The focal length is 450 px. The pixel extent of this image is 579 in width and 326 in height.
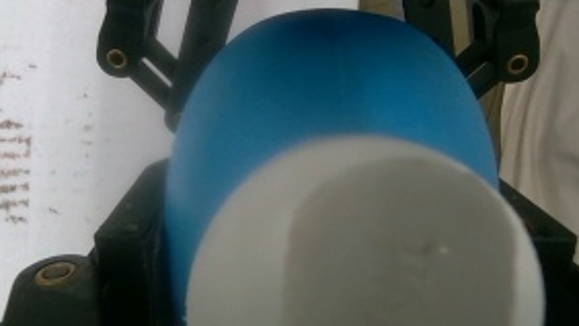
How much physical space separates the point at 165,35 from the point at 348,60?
27.3 centimetres

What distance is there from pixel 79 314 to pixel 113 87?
274mm

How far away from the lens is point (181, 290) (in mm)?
75

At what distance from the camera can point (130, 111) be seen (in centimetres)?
30.9

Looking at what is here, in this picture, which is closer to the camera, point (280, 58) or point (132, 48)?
point (280, 58)

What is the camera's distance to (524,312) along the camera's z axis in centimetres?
5.6

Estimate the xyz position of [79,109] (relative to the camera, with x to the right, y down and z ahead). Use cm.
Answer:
(-14.8, -3.7, 30.5)

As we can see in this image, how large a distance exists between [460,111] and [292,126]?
0.095 ft

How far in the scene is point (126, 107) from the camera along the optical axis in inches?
12.13

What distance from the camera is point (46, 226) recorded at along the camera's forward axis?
0.30 m

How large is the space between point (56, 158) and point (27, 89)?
5.3cm

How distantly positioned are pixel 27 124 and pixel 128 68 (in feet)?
0.74

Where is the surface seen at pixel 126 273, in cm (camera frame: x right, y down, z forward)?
(-2.7, 1.8, 7.1)

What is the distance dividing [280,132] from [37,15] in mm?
313

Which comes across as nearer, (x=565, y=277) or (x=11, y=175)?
(x=565, y=277)

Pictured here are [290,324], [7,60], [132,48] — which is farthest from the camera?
[7,60]

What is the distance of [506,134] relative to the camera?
0.44m

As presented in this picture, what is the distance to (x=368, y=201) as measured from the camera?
0.173 feet

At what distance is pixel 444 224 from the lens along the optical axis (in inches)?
2.13

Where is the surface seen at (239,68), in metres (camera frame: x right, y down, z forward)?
(-0.008, -0.015, 0.070)

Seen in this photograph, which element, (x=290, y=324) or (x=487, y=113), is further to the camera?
(x=487, y=113)

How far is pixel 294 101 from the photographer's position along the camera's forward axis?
62 mm

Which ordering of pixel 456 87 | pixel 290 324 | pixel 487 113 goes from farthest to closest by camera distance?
pixel 487 113 > pixel 456 87 > pixel 290 324
